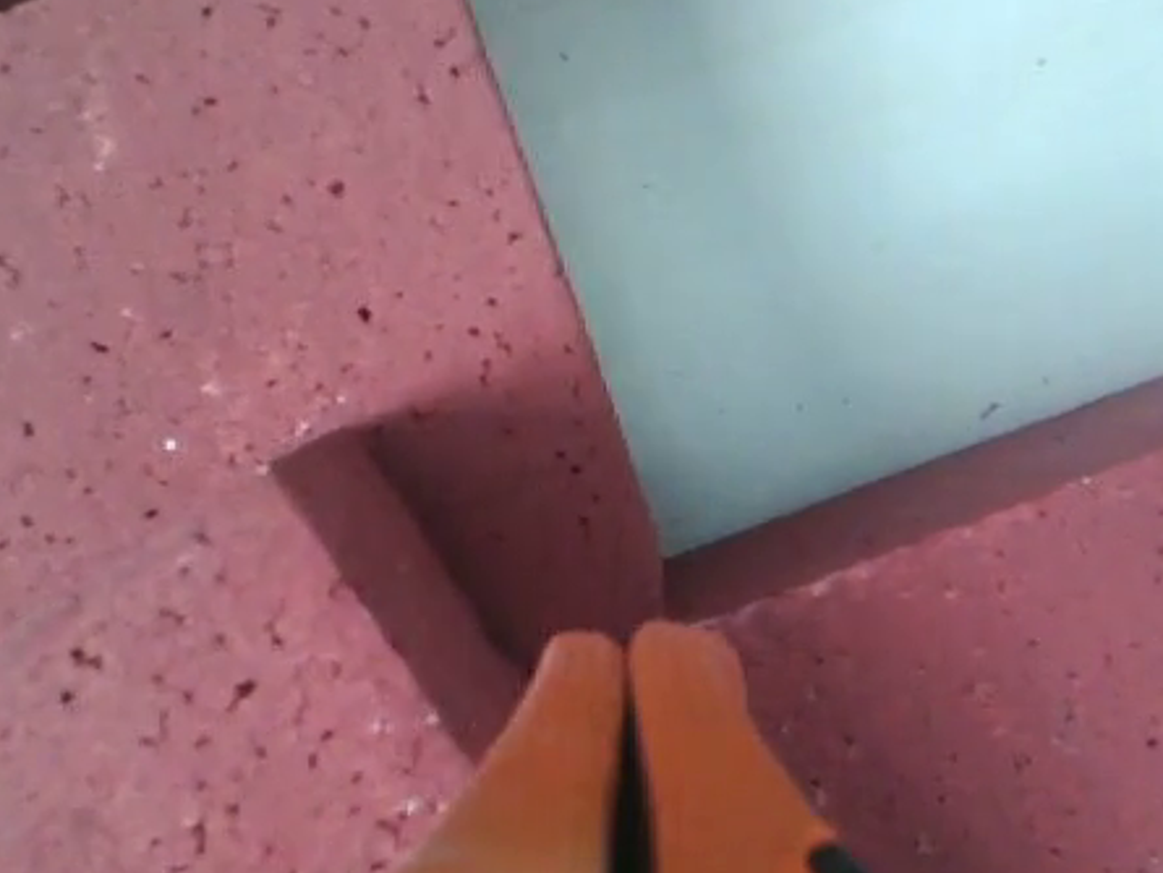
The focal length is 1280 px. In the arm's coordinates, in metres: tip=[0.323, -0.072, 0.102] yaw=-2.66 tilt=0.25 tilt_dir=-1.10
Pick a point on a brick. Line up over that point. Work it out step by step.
Brick: pixel (1122, 675)
Spot straight below the gripper: (624, 543)
Error right in the image ~ 0.076 m
Error up in the image ~ -0.019 m
Image right, in the arm's axes = (cos(yaw), sin(yaw)) = (cos(-2.66), sin(-2.66)) = (-0.886, -0.463)
Image up, in the arm's axes = (-sin(yaw), cos(yaw)) = (0.463, -0.886)
Move = error right * image right + error up * image up = 0.076 * (-0.886, -0.463) + (-0.019) * (0.463, -0.886) = (-0.076, -0.018) m
Goal = tip + move = (0.323, -0.072) + (-0.076, -0.018) = (0.247, -0.090) m
Distance to move = sqrt((-0.076)**2 + (-0.018)**2) = 0.078 m
Lined up before moving (within 0.02 m)? 0.078 >= 0.02, so no
